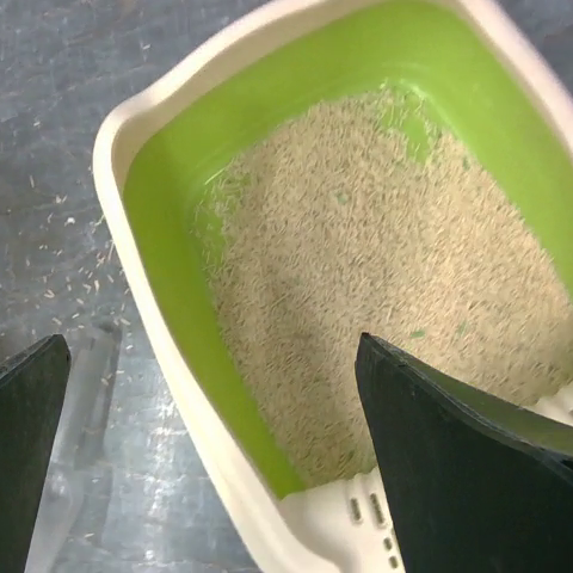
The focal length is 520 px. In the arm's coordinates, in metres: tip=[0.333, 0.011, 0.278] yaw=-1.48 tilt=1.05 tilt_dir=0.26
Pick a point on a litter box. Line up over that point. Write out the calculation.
Litter box: pixel (313, 50)
Going straight down, the gripper lands at: (311, 356)
Offset right in the picture: about 0.019 m
Offset up in the picture: about 0.197 m
Picture right, in the arm's axes = (cos(yaw), sin(yaw)) = (cos(-1.48), sin(-1.48)) = (0.091, -0.996)
Picture up, in the arm's axes = (-sin(yaw), cos(yaw)) = (0.996, 0.091)
Move = offset right * picture right + offset up * picture up = 0.019 * (0.091, -0.996) + 0.197 * (0.996, 0.091) = (0.198, -0.001) m
Goal = tip + move = (0.333, 0.011) + (0.198, -0.001) = (0.531, 0.010) m
Length of the move = sqrt(0.198^2 + (-0.001)^2) = 0.198 m
Lined up to begin with (within 0.02 m)? 0.198 >= 0.02, so no
